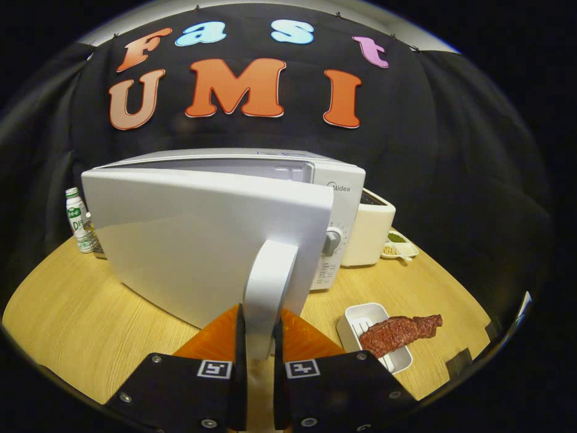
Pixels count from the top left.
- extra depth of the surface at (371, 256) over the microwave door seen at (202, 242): 29 centimeters.
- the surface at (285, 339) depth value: 9 centimeters.
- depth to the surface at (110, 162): 58 centimeters.
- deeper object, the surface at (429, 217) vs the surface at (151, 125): The surface at (429, 217).
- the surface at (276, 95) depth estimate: 57 centimeters.
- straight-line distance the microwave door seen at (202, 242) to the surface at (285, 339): 10 centimeters.
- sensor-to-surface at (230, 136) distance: 63 centimeters.
